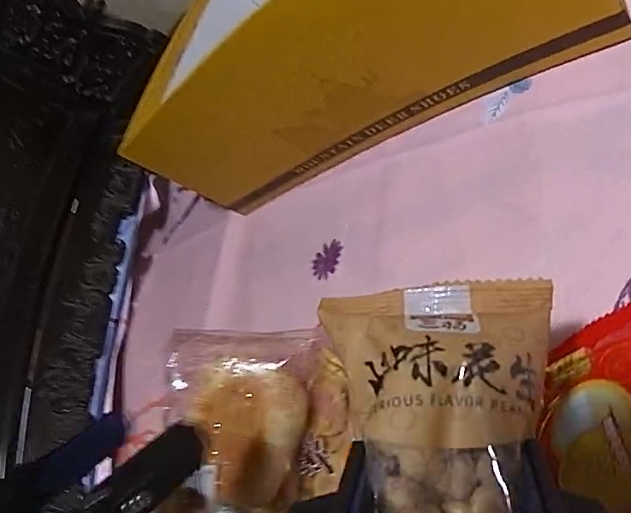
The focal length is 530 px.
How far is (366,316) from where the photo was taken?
135 mm

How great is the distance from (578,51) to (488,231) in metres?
0.105

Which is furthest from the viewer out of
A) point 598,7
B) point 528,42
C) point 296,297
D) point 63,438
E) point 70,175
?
point 70,175

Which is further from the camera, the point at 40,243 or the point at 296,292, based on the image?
the point at 40,243

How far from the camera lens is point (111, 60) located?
52.2 centimetres

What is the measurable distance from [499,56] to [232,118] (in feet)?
0.531

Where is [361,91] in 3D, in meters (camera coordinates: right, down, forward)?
(0.022, -0.092, 0.283)

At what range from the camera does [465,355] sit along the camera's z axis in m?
0.114

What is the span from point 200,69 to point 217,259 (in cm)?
20.1

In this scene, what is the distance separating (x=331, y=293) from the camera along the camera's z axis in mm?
307

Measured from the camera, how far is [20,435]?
1.413 feet

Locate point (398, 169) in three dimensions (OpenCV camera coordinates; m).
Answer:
(0.047, -0.051, 0.302)

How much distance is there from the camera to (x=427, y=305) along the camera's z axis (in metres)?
0.129

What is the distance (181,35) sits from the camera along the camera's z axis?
43.6 centimetres

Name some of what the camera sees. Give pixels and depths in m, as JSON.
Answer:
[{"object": "red packet", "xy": [627, 432], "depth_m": 0.128}, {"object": "brown peanut packet", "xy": [447, 414], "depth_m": 0.106}]

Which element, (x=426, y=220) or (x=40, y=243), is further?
(x=40, y=243)

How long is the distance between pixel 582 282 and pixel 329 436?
0.410 feet

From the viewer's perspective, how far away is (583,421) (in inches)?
5.56
